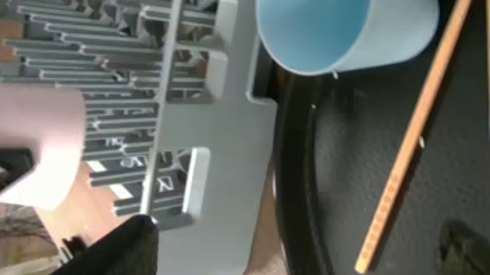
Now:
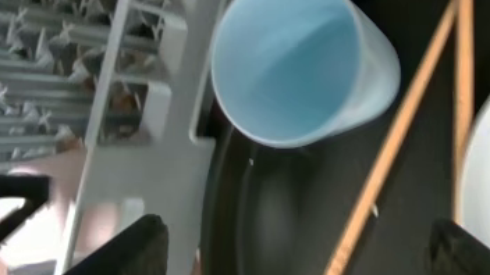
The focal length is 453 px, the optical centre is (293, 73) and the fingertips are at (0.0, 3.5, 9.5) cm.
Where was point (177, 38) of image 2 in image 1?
[230, 11]
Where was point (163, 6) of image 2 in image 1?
out of view
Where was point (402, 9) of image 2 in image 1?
out of view
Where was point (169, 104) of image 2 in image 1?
[226, 69]
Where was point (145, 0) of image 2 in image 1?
out of view
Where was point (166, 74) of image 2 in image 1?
[223, 42]
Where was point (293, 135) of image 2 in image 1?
[325, 64]
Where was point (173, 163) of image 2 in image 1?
[235, 118]
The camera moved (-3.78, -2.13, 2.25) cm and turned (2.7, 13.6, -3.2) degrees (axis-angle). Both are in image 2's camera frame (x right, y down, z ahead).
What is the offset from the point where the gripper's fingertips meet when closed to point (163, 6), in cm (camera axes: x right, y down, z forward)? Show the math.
In image 1: out of view, so can't triangulate
Depth by eye ~ 26.3 cm
Right of the camera = (x - centre x) * depth / focal length = (163 - 293) * 26.3 / 453 = -7.5 cm
Down from the camera = (y - centre y) * depth / focal length = (6 - 73) * 26.3 / 453 = -3.9 cm
Offset = (right, down, depth) - fingertips = (-7.5, -3.9, 26.3) - (0.0, 3.5, 9.5) = (-7.5, -7.4, 16.8) cm
Between the fingers? no
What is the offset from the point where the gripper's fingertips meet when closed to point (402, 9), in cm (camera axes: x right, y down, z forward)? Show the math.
In image 1: out of view, so can't triangulate
Depth by eye ~ 25.9 cm
Right of the camera = (x - centre x) * depth / focal length = (402 - 293) * 25.9 / 453 = 6.2 cm
Down from the camera = (y - centre y) * depth / focal length = (9 - 73) * 25.9 / 453 = -3.7 cm
Offset = (right, down, depth) - fingertips = (6.2, -3.7, 25.9) - (0.0, 3.5, 9.5) = (6.2, -7.2, 16.4) cm
Between the fingers? no
